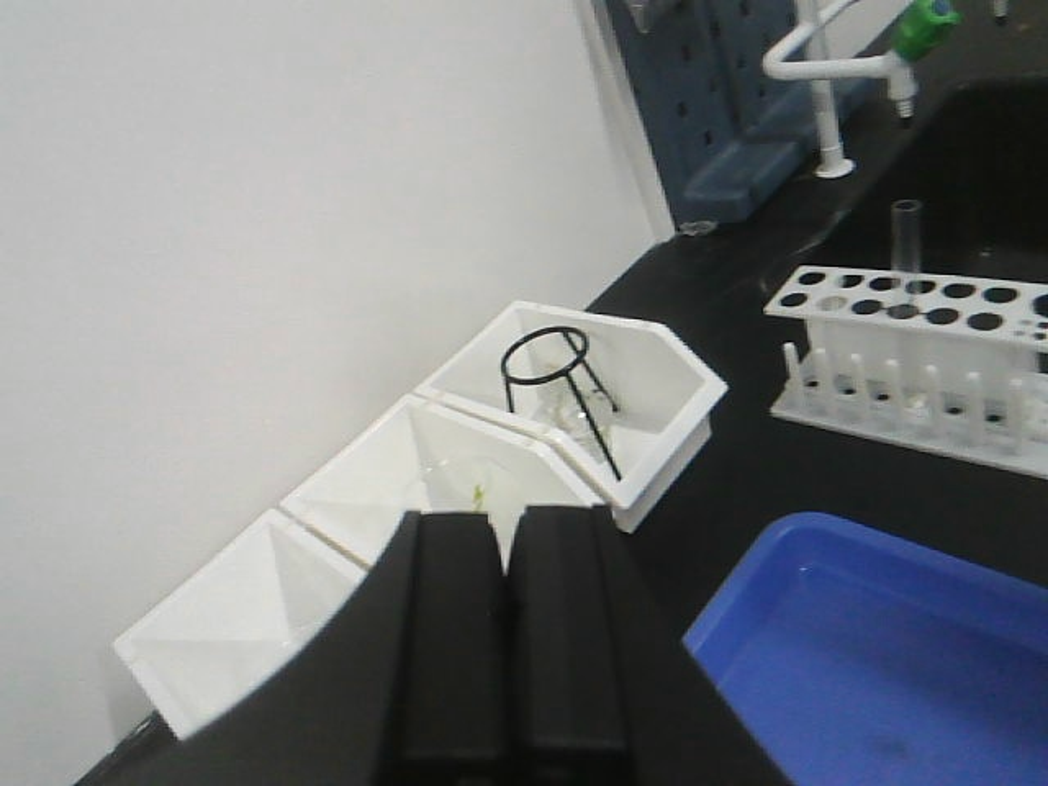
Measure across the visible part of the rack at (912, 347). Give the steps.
Physical span ~ 13.6 cm
Opposite edges: (898, 444), (924, 274)
Span in pixels = sqrt((924 - 898)**2 + (444 - 274)**2) = 172 px
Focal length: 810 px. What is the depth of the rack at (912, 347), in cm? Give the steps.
Depth = focal length * physical span / span in pixels = 810 * 13.6 / 172 = 64.0 cm
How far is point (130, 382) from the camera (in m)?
0.652
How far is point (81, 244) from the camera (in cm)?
61.1
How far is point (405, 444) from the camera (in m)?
0.752
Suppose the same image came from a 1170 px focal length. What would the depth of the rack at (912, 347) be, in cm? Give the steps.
Depth = focal length * physical span / span in pixels = 1170 * 13.6 / 172 = 92.5 cm
